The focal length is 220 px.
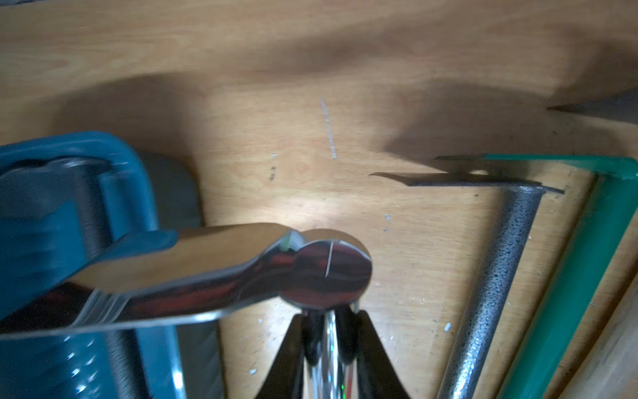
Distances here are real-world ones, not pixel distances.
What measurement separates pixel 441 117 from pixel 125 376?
359 mm

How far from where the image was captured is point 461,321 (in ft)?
0.65

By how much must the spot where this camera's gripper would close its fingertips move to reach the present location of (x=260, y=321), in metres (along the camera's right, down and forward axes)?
(-0.067, 0.072, 0.143)

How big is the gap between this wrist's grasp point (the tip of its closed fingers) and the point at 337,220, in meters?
0.12

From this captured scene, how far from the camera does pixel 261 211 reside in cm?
22.9

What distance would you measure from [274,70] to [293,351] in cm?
21.8

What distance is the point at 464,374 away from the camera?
17.6 cm

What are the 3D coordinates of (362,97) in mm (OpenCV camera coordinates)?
(36, -84, 201)

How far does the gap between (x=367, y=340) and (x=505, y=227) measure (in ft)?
0.50

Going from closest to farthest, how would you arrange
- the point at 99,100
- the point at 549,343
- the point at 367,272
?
the point at 367,272
the point at 549,343
the point at 99,100

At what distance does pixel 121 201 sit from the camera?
25.8 centimetres

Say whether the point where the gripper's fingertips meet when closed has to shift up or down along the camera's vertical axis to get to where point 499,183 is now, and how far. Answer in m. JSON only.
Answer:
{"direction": "up", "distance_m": 0.060}

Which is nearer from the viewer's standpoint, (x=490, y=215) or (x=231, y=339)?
(x=490, y=215)

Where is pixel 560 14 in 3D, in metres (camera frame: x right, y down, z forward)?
(0.180, -0.130, 0.169)

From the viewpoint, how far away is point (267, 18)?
0.697 ft

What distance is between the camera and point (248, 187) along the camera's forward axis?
230 mm

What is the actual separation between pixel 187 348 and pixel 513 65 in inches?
13.63

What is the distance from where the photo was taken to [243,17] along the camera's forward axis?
217 mm

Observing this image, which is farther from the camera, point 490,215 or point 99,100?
point 99,100

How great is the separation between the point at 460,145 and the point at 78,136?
1.041 feet

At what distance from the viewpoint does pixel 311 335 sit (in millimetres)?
75

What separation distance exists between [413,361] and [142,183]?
0.27m

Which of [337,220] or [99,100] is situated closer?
[337,220]

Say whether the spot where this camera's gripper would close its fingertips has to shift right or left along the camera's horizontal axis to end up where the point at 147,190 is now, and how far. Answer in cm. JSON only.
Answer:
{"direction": "left", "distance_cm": 13.2}

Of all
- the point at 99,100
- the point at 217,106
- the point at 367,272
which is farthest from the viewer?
the point at 99,100

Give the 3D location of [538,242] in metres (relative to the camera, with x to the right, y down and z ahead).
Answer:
(0.177, 0.034, 0.183)

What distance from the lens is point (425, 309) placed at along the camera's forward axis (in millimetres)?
204
